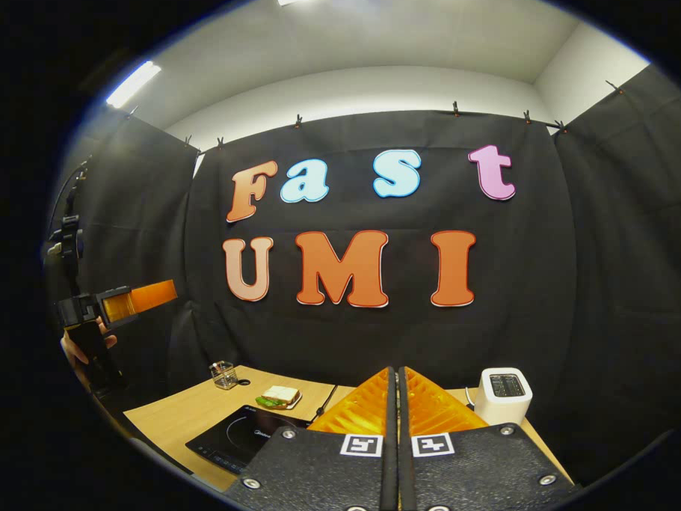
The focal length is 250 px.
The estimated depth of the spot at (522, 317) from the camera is 69.5 cm.
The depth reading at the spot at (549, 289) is 66.5 cm.
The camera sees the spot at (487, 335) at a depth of 74.0 cm.
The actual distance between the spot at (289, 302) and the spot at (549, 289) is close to 105.7 cm.
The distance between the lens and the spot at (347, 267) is 88.0 cm.
